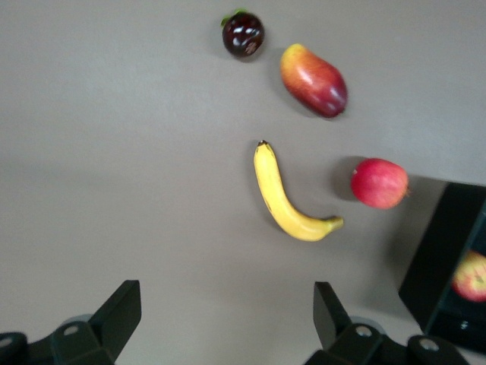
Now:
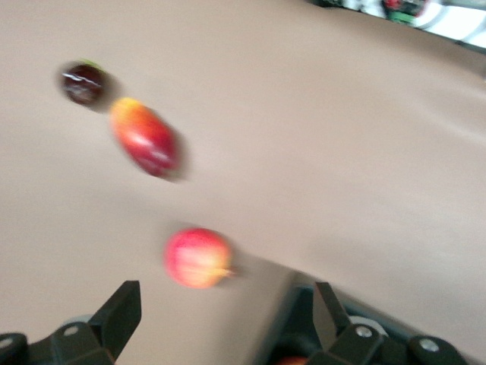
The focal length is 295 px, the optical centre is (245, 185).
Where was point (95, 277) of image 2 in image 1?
[270, 219]
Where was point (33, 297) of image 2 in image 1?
[214, 245]
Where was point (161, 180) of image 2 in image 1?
[321, 121]
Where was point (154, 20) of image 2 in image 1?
out of view
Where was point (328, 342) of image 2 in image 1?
on the gripper
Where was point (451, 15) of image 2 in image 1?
out of view
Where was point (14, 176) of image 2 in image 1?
[171, 139]
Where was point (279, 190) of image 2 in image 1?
[434, 113]
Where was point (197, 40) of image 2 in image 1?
out of view
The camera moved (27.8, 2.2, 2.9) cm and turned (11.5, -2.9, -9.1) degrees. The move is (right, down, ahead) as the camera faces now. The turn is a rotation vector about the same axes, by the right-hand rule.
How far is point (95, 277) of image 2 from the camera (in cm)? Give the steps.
In image 1: (270, 219)
Lens distortion: small
With the camera's turn undone = (270, 219) rotated by (-11.5, 2.9, 9.1) degrees = (276, 286)
Shift in x = 276 - 95 = 181 px
Pixels from centre = 276 - 245 = 31 px
Depth = (focal length · move right - pixels from centre · move ahead) / shift = (295 · 27.8 - 31 · 2.9) / 181 = (8201 - 89.9) / 181 = 8111.1 / 181 = 44.8 cm
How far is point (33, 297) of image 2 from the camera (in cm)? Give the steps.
In image 1: (214, 245)
Lens distortion: small
With the camera's turn undone = (214, 245) rotated by (-11.5, 2.9, 9.1) degrees = (213, 304)
Shift in x = 213 - 33 = 180 px
Pixels from centre = 213 - 245 = -32 px
Depth = (focal length · move right - pixels from centre · move ahead) / shift = (295 · 27.8 - (-32) · 2.9) / 180 = (8201 - (-92.8)) / 180 = 8293.8 / 180 = 46.1 cm
